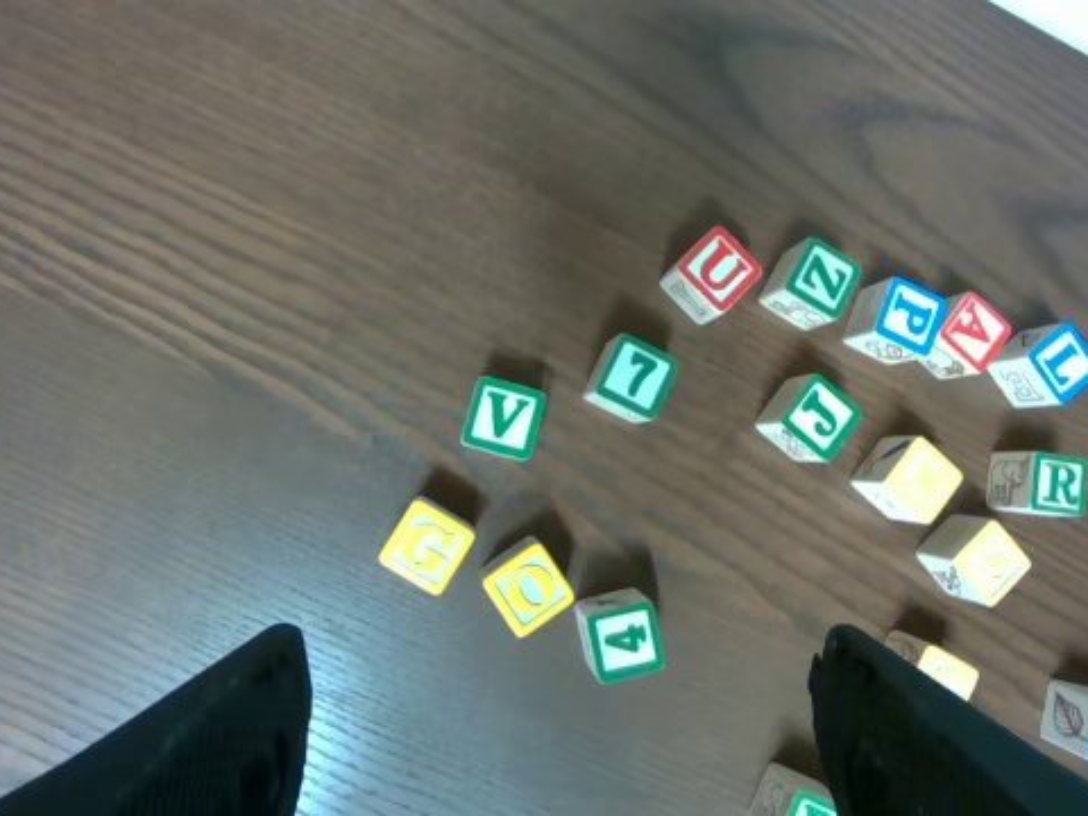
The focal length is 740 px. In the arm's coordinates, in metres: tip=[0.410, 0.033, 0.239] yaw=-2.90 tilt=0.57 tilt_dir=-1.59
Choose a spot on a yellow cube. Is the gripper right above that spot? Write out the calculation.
Yellow cube: at (431, 540)
Spot straight below the gripper: (468, 535)
Gap right in the picture ~ -0.015 m
Gap up in the picture ~ -0.002 m
Picture right, in the arm's axes = (cos(yaw), sin(yaw)) = (cos(-2.90), sin(-2.90)) = (-0.971, -0.239)
Picture up, in the arm's axes = (-sin(yaw), cos(yaw)) = (0.239, -0.971)
Move = gap right * picture right + gap up * picture up = -0.015 * (-0.971, -0.239) + (-0.002) * (0.239, -0.971) = (0.014, 0.006) m
Goal = tip + move = (0.410, 0.033) + (0.014, 0.006) = (0.424, 0.039) m
Length of the move = sqrt(0.014**2 + 0.006**2) = 0.015 m
Lined up (within 0.02 m)? 0.015 < 0.02, so yes
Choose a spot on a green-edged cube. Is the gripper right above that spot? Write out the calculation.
Green-edged cube: at (508, 406)
Spot straight below the gripper: (468, 535)
Gap right in the picture ~ 0.015 m
Gap up in the picture ~ 0.054 m
Picture right, in the arm's axes = (cos(yaw), sin(yaw)) = (cos(-2.90), sin(-2.90)) = (-0.971, -0.239)
Picture up, in the arm's axes = (-sin(yaw), cos(yaw)) = (0.239, -0.971)
Move = gap right * picture right + gap up * picture up = 0.015 * (-0.971, -0.239) + 0.054 * (0.239, -0.971) = (-0.002, -0.056) m
Goal = tip + move = (0.410, 0.033) + (-0.002, -0.056) = (0.408, -0.023) m
Length of the move = sqrt((-0.002)**2 + (-0.056)**2) = 0.056 m
Lined up (within 0.02 m)? 0.056 >= 0.02, so no
